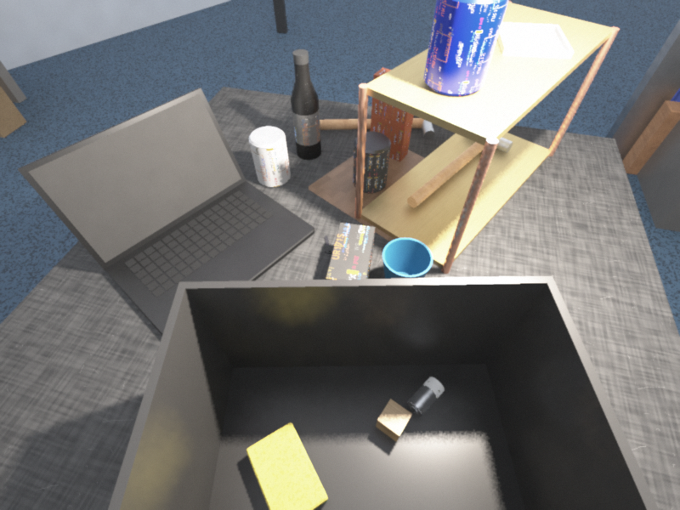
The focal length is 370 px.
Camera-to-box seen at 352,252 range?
Approximately 61.5 cm.

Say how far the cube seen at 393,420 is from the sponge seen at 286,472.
Approximately 14.7 cm.

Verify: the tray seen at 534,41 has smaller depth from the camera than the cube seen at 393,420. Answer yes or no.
No.

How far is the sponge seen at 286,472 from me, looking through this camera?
Approximately 45.2 cm.

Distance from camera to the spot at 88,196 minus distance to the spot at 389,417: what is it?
Approximately 14.3 cm.

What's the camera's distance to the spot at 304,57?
Approximately 71.5 cm.

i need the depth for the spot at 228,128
Approximately 96.7 cm.

